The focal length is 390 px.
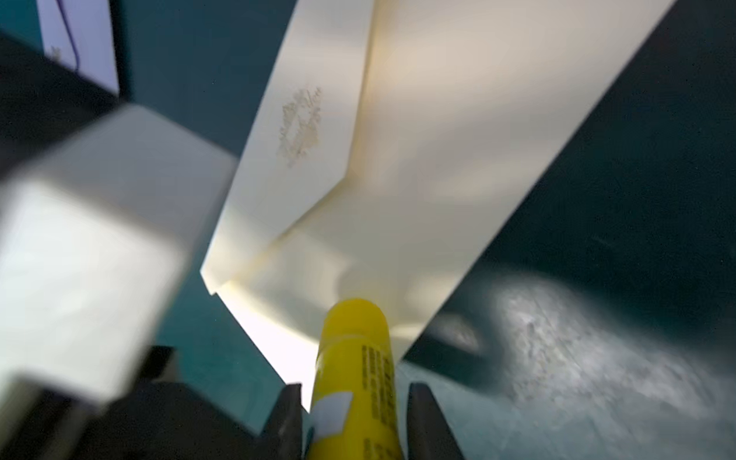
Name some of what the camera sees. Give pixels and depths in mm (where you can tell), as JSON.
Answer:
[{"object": "envelope", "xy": [479, 72], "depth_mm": 123}, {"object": "glue stick", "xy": [352, 345]}]

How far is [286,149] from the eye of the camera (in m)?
0.170

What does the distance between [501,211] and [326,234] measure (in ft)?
0.238

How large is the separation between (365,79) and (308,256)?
0.076 meters

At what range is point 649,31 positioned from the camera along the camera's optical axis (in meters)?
0.101

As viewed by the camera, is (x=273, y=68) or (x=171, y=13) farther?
(x=171, y=13)

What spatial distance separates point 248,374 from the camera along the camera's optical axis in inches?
8.74

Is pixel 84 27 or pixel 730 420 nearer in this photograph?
pixel 730 420

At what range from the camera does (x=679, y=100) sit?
4.05 inches

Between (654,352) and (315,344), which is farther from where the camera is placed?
(315,344)

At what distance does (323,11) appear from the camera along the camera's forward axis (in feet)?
0.479

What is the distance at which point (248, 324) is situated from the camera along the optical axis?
211mm

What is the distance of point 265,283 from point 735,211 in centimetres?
17.3

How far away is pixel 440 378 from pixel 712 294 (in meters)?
0.087

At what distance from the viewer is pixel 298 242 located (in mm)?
178

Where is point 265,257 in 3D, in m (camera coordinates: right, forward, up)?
(-0.051, 0.193, -0.012)

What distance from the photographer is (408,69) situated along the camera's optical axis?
13.4 centimetres

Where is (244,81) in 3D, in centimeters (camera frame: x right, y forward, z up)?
(-6.0, 17.8, 6.7)
